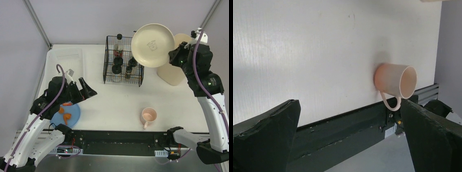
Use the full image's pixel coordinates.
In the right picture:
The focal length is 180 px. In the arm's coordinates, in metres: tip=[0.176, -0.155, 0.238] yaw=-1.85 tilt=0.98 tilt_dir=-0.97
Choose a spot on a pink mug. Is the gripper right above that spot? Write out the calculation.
Pink mug: pixel (394, 79)
Where the gripper would land: (263, 75)
Offset right in the image ≈ 0.288 m
Offset up in the image ≈ -0.032 m
Image right, in the arm's axes = (cos(yaw), sin(yaw)) = (cos(-1.85), sin(-1.85)) = (-0.276, -0.961)
Image up, in the arm's axes = (-sin(yaw), cos(yaw)) = (0.961, -0.276)
Move = offset right * image right + offset up * image up = 0.288 * (-0.276, -0.961) + (-0.032) * (0.961, -0.276) = (-0.110, -0.268) m
Target = tip + move = (0.176, -0.155) + (-0.110, -0.268) = (0.066, -0.423) m
Distance to move = sqrt((-0.110)^2 + (-0.268)^2) = 0.290 m
Lined up (within 0.02 m)? 0.290 >= 0.02, so no
